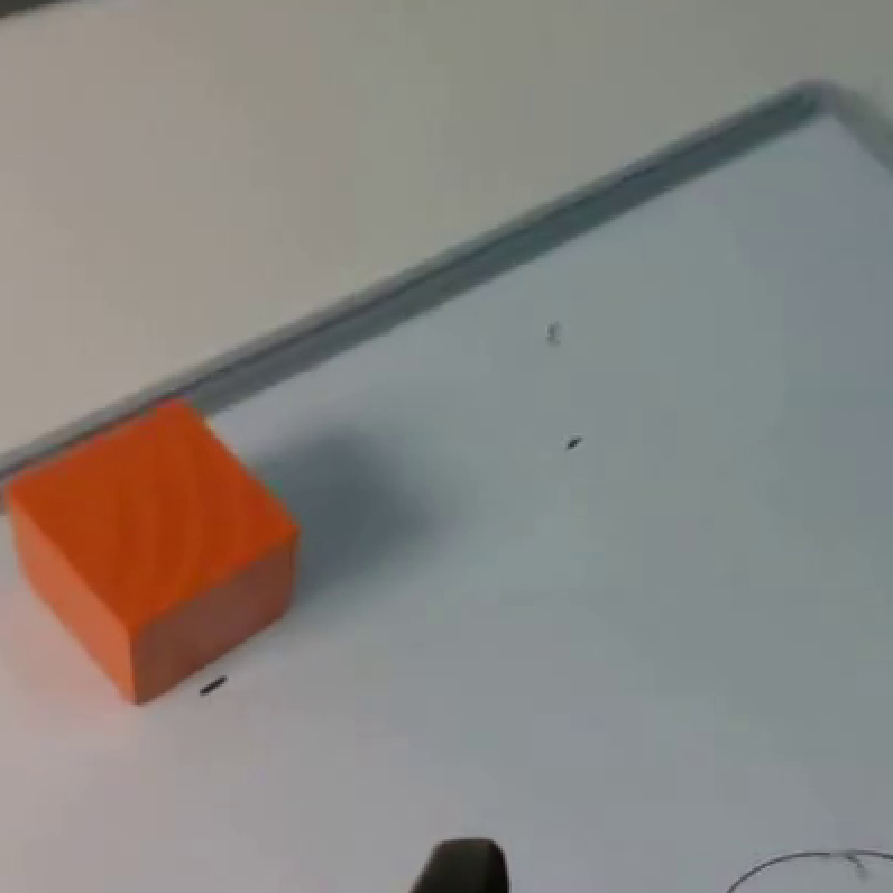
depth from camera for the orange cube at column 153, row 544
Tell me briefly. Maybe 33 centimetres.
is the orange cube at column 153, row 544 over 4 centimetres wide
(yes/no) Yes.
